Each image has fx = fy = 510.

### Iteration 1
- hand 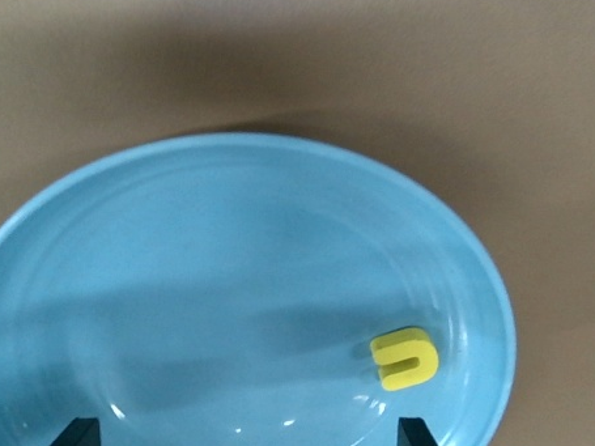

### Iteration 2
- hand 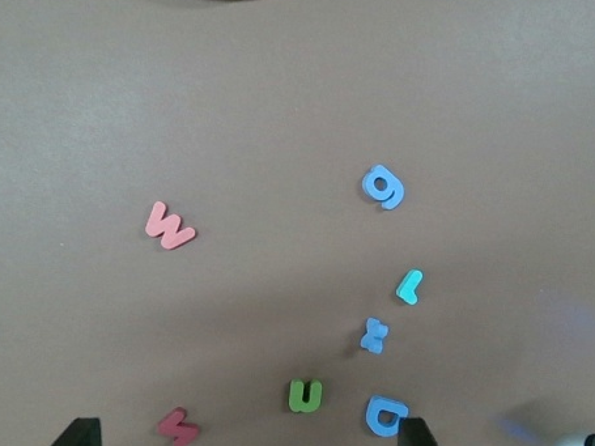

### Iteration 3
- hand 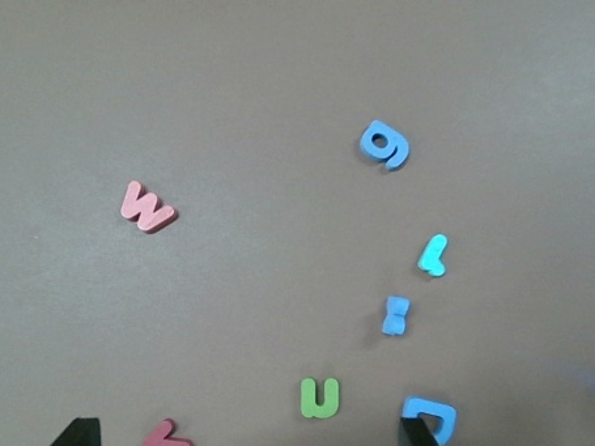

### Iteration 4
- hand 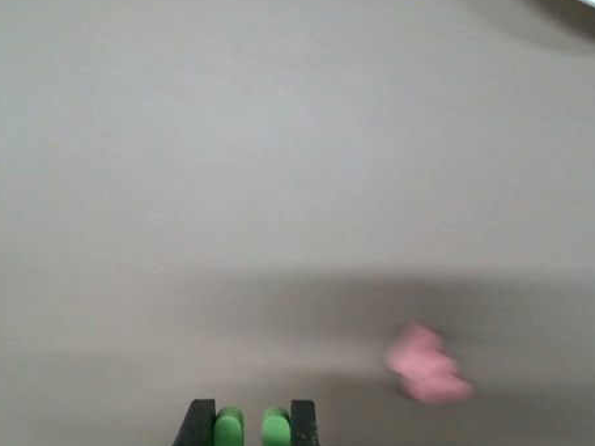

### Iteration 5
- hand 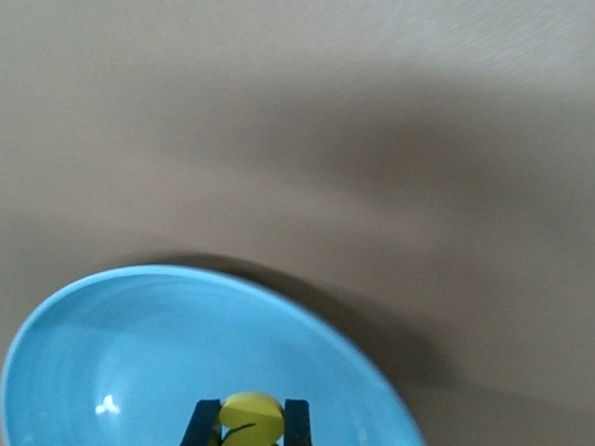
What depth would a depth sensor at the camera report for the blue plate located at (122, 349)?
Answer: 227 millimetres
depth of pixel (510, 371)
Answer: 191 millimetres
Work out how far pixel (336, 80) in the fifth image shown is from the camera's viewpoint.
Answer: 173 millimetres
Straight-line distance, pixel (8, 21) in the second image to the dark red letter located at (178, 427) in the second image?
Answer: 309 millimetres
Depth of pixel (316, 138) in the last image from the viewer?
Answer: 181 millimetres
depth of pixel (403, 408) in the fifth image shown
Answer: 174 millimetres
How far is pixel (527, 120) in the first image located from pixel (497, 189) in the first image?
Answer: 25 millimetres
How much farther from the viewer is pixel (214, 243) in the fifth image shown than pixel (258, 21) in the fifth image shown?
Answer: 29 millimetres
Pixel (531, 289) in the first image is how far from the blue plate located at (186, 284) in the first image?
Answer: 135 millimetres
